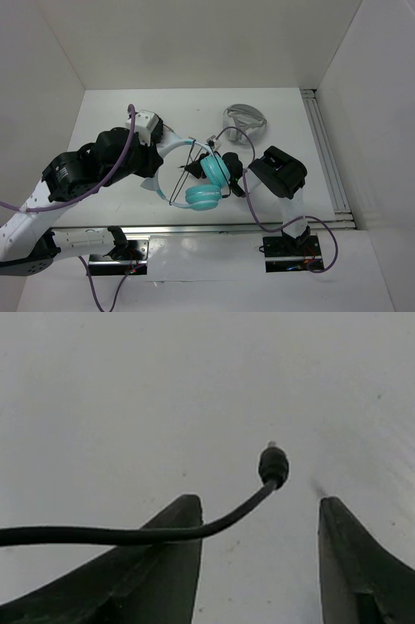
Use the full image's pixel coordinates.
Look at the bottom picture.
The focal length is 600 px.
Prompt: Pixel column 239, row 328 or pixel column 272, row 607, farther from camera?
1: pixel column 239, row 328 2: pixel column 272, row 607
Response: 1: pixel column 239, row 328

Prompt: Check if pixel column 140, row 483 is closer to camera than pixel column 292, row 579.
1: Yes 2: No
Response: 2: No

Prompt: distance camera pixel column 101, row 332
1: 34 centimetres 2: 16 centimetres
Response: 1: 34 centimetres

